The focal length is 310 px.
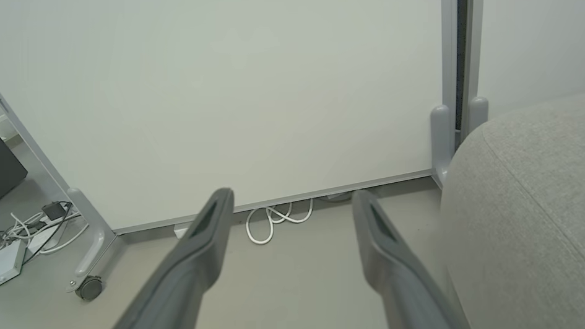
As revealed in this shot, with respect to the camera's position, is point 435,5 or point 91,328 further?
point 91,328

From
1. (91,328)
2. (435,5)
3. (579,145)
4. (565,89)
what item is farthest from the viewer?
(91,328)

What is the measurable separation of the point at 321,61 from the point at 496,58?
0.354 metres

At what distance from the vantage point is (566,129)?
30.1cm

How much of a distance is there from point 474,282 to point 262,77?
1.712 ft

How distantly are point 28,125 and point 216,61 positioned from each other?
0.506 m

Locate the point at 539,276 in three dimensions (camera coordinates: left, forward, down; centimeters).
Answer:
(-19.6, 22.7, 8.9)

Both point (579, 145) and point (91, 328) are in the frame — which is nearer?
point (579, 145)

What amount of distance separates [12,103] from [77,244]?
55.0 centimetres

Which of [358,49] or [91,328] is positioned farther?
[91,328]

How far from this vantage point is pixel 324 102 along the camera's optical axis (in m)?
0.670

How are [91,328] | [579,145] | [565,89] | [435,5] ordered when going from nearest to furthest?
[579,145]
[435,5]
[565,89]
[91,328]

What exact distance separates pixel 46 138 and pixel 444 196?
2.938 feet

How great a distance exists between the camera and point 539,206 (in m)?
0.254

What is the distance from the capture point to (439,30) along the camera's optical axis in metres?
0.586

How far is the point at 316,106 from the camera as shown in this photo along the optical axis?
2.217 ft

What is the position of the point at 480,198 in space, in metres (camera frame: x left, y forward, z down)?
(-0.207, 0.326, 0.037)

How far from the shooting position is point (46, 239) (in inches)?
42.79

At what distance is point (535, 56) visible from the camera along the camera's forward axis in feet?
1.969

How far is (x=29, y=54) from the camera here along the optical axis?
639 millimetres

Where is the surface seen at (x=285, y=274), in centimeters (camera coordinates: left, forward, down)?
(1.7, 68.8, 25.6)

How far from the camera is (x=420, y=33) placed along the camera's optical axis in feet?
1.939

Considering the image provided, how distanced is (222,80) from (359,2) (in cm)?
30.8
